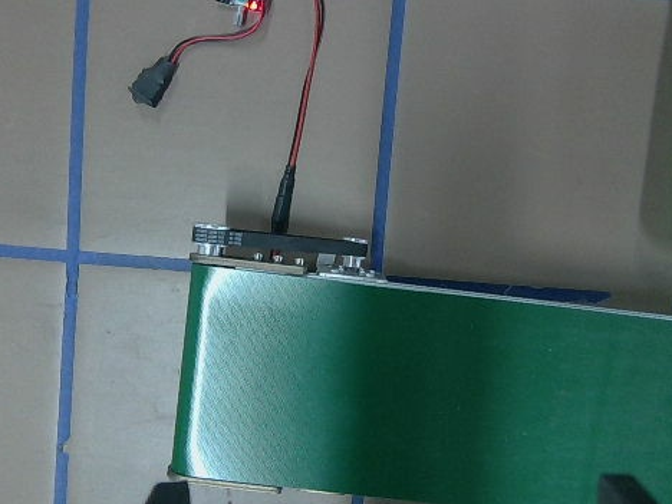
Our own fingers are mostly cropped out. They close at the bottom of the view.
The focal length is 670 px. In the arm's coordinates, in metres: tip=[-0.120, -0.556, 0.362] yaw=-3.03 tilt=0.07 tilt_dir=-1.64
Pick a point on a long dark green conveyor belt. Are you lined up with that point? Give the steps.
Long dark green conveyor belt: at (411, 394)
Where the gripper would land: (353, 320)
Error right in the picture: about 0.038 m
Error up in the picture: about -0.052 m
Picture right, in the arm's axes = (cos(yaw), sin(yaw)) = (cos(-3.03), sin(-3.03)) = (-0.994, -0.111)
Picture up, in the arm's axes = (-sin(yaw), cos(yaw)) = (0.111, -0.994)
Move = error right * picture right + error up * picture up = 0.038 * (-0.994, -0.111) + (-0.052) * (0.111, -0.994) = (-0.044, 0.047) m
New position = tip + move = (-0.120, -0.556) + (-0.044, 0.047) = (-0.164, -0.509) m
Distance to move = sqrt((-0.044)^2 + 0.047^2) = 0.064 m
Lined up (within 0.02 m)? 0.064 >= 0.02, so no
